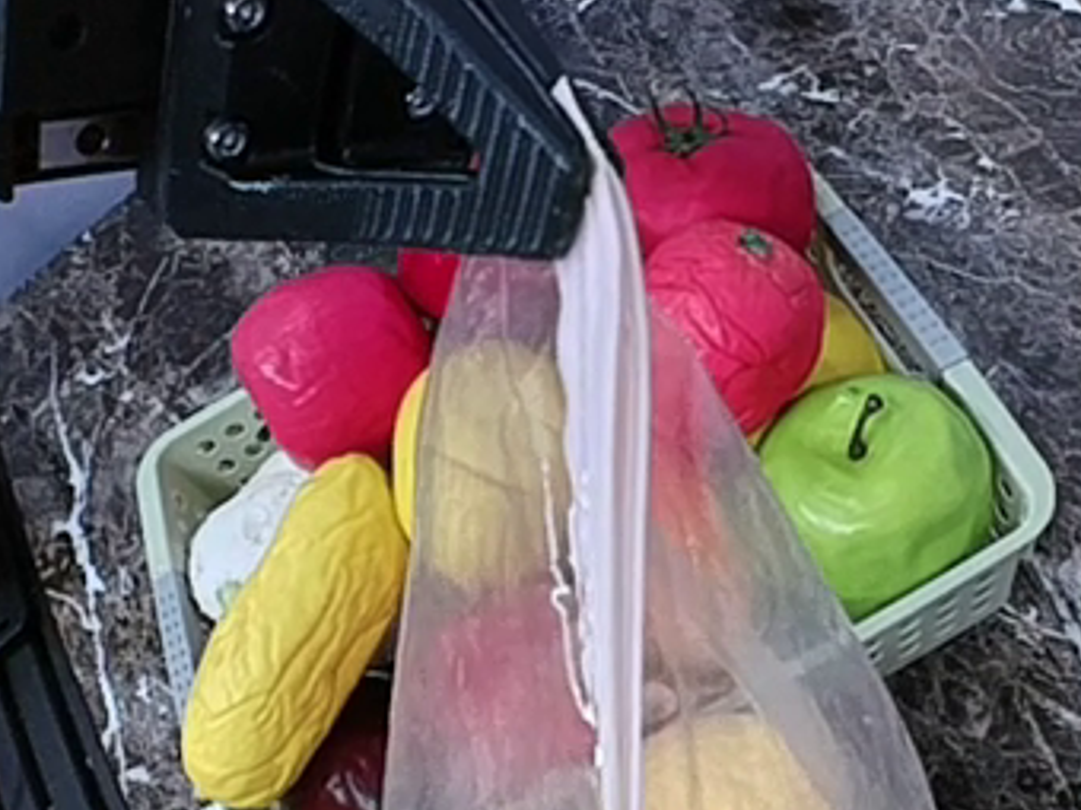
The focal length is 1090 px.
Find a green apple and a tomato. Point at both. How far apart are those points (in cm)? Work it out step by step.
Green apple: pixel (882, 474), depth ≈ 31.1 cm
Tomato: pixel (732, 284), depth ≈ 31.1 cm
Difference across the image ≈ 7.1 cm
Depth difference = 31.1 - 31.1 = 0.0 cm
Distance = sqrt(difference across the image^2 + depth difference^2) = sqrt(7.1^2 + 0.0^2) = 7.1 cm
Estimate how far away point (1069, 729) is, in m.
0.349
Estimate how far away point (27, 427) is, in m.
0.576
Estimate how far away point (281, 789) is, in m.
0.327
